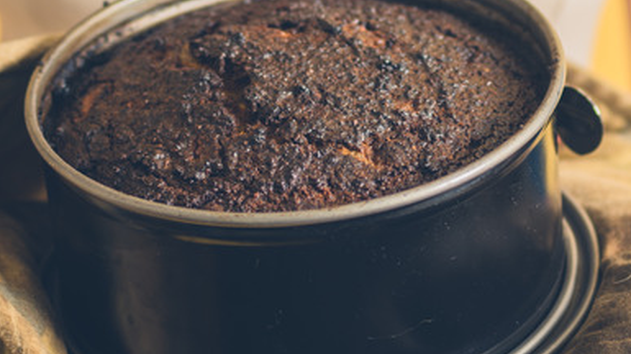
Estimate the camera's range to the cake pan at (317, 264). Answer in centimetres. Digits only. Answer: 49.9
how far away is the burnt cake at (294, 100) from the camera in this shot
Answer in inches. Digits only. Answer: 22.0
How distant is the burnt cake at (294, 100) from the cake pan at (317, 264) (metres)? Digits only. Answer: 0.084
